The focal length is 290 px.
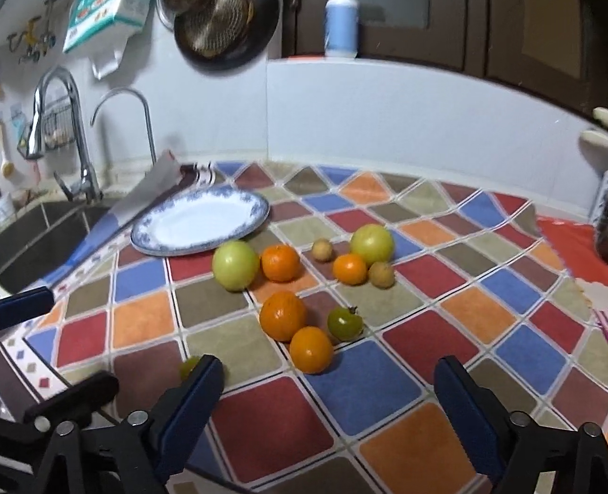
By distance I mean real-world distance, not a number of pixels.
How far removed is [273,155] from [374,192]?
218 mm

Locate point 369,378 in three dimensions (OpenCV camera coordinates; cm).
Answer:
(4.9, 10.0, 20.2)

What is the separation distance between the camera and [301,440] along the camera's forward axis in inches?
6.31

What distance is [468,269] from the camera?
0.319m

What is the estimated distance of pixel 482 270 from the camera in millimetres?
316

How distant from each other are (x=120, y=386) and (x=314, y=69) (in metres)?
0.541

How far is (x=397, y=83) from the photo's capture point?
1.429 ft

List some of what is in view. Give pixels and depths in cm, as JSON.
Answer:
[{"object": "diamond-patterned cloth", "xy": [373, 389], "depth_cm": 19.3}, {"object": "blue-rimmed plate", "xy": [201, 221], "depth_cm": 43.4}, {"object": "large green fruit", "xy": [235, 265], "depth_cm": 27.4}, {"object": "small green tomato", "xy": [344, 324], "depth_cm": 22.6}, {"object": "small orange", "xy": [350, 268], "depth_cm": 28.9}]

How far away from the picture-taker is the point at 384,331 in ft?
0.799

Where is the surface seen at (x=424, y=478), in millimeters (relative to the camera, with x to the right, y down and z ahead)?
(74, 144, 128)

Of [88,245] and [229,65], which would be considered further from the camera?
[229,65]

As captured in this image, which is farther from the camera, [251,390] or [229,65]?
[229,65]

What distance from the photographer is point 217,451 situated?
15.1cm

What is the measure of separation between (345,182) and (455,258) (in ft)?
0.823

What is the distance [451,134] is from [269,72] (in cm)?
35.6

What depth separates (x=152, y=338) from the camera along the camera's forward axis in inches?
9.29

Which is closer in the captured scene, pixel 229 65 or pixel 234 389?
pixel 234 389

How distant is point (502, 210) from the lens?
17.40 inches
